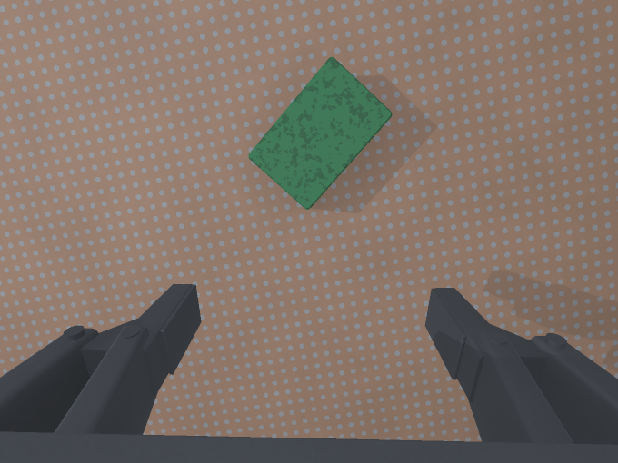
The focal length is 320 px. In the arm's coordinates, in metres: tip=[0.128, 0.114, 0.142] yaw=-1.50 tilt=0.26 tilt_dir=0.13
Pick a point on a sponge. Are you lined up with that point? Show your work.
Sponge: at (320, 133)
Spot straight below the gripper: (316, 248)
Error right in the picture ~ 0.002 m
Error up in the picture ~ 0.082 m
Picture right, in the arm's axes = (cos(yaw), sin(yaw)) = (cos(-1.50), sin(-1.50)) = (0.071, -0.997)
Picture up, in the arm's axes = (-sin(yaw), cos(yaw)) = (0.997, 0.071)
Move = error right * picture right + error up * picture up = 0.002 * (0.071, -0.997) + 0.082 * (0.997, 0.071) = (0.082, 0.004) m
New position = tip + move = (0.128, 0.114) + (0.082, 0.004) = (0.210, 0.118) m
Length of the move = sqrt(0.082**2 + 0.004**2) = 0.082 m
Lined up (within 0.02 m)? 0.082 >= 0.02, so no
